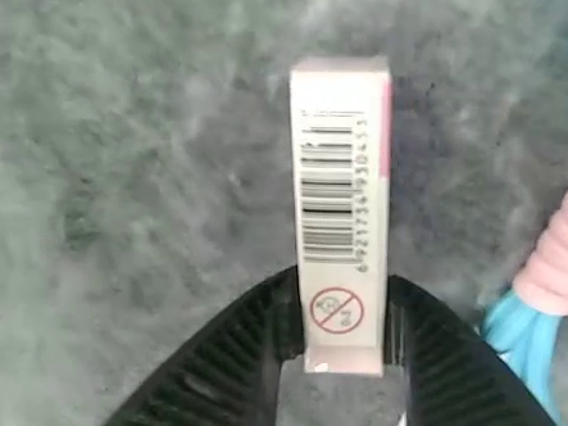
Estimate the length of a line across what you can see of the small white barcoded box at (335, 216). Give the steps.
True size ~ 1.8 cm
Endpoints: (295, 216), (389, 216)
Size in the image = 389 - 295 = 94 px
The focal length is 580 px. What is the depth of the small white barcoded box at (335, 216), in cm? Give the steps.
Depth = focal length * true size / size in the image = 580 * 1.8 / 94 = 11.1 cm
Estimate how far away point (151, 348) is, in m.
0.160
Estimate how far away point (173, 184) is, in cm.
13.9
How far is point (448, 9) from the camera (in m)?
0.118
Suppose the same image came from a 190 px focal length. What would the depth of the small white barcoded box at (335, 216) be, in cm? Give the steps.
Depth = focal length * true size / size in the image = 190 * 1.8 / 94 = 3.6 cm
